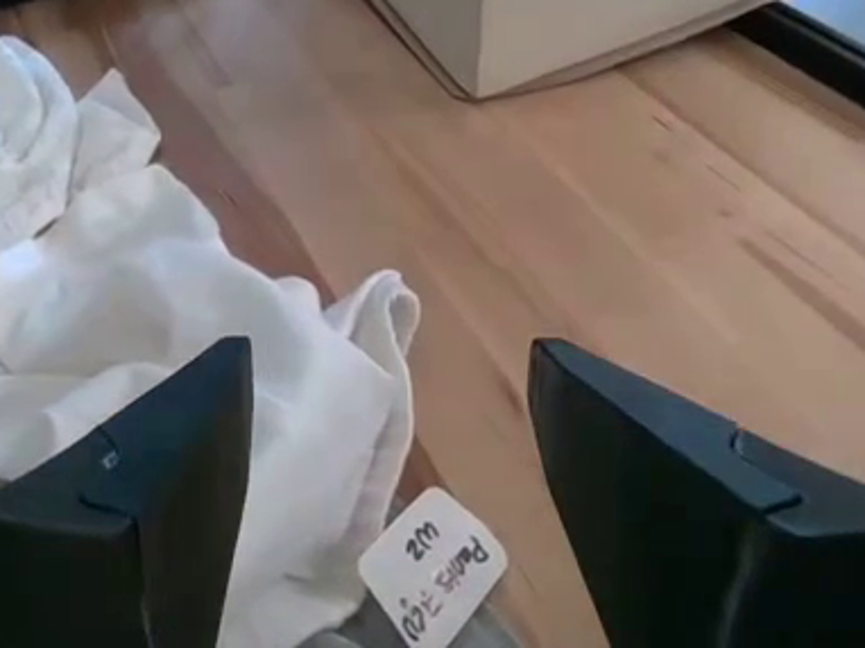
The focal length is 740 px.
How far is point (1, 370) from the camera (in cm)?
27.5
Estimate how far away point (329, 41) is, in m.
0.469
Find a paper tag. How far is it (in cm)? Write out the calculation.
Pixel: (431, 567)
Edges: (387, 530), (474, 610)
Apparent size = √((474 - 387)² + (610 - 530)²) = 118 px
Real size ≈ 3.4 cm
Depth = focal length · real size / apparent size = 740 · 3.4 / 118 = 21.3 cm
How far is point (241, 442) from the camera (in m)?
0.094
